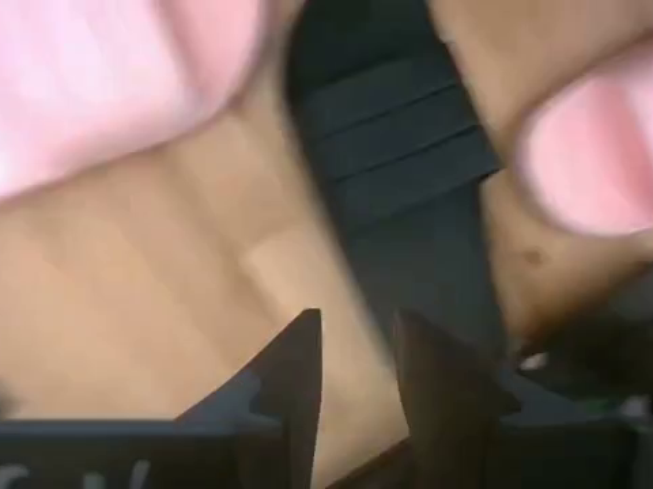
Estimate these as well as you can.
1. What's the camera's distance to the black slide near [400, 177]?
24.7 centimeters
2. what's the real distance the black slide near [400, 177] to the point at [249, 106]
9.3 centimeters
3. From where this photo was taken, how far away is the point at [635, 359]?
22.6 centimeters
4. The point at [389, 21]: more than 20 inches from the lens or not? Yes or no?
no
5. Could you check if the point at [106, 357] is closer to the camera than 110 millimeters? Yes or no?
no
